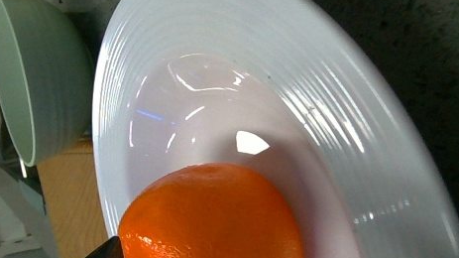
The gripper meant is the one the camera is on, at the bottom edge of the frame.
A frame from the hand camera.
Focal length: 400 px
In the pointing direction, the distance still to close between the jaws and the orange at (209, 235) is 2 centimetres.
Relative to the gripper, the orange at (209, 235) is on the left.
